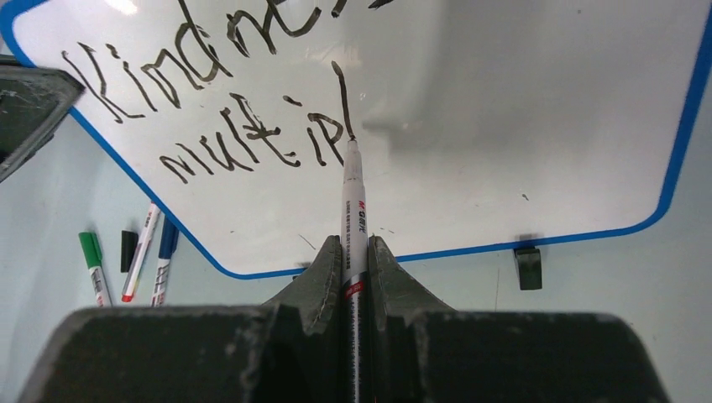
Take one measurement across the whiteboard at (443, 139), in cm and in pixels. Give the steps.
Physical span ≈ 30.1 cm
Opposite edges: (96, 139), (688, 139)
Span in the image = 688 − 96 = 592 px
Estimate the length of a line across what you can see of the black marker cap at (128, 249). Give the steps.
Physical span ≈ 4.0 cm
Opposite edges: (127, 272), (130, 230)
Span in the image = √((130 − 127)² + (272 − 230)²) = 42 px
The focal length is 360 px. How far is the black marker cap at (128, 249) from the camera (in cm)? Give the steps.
Distance = focal length × physical span ÷ span in the image = 360 × 4.0 ÷ 42 = 34.3 cm
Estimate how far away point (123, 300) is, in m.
0.349
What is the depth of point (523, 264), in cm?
21.6
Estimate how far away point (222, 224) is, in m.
0.243
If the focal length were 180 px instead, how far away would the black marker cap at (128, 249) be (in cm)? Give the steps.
Distance = focal length × physical span ÷ span in the image = 180 × 4.0 ÷ 42 = 17.1 cm
